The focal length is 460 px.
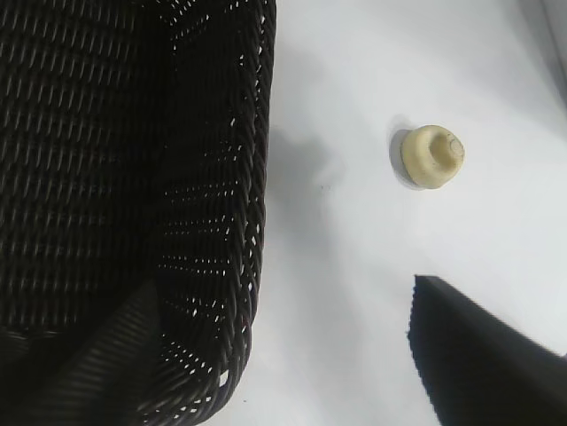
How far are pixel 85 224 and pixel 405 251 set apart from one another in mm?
342

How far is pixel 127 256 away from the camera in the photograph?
0.321m

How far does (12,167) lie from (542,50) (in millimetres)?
833

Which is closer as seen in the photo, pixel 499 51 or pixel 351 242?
pixel 351 242

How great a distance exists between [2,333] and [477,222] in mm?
530

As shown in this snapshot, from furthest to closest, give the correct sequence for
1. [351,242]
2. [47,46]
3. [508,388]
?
[351,242] > [47,46] > [508,388]

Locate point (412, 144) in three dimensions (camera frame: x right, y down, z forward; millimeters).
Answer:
(149, -69, 552)

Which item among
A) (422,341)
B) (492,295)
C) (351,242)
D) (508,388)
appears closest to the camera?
(508,388)

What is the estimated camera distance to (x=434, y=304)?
109 millimetres

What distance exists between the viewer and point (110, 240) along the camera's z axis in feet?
1.040

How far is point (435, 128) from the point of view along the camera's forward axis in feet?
1.873

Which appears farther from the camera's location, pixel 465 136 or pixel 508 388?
pixel 465 136

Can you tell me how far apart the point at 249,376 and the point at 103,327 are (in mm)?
316

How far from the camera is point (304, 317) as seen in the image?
1.395 ft

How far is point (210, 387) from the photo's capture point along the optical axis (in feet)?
0.769

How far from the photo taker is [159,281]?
31.6cm

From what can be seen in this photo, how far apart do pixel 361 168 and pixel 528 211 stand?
315 millimetres

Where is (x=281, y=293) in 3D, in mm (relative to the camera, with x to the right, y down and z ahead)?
(-7, 84, 419)

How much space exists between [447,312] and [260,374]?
315 millimetres

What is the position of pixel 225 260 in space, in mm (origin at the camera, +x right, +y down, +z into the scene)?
(-36, 34, 263)

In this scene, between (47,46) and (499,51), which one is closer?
(47,46)

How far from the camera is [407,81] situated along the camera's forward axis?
0.590m

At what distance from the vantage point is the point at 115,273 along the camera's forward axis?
315 mm
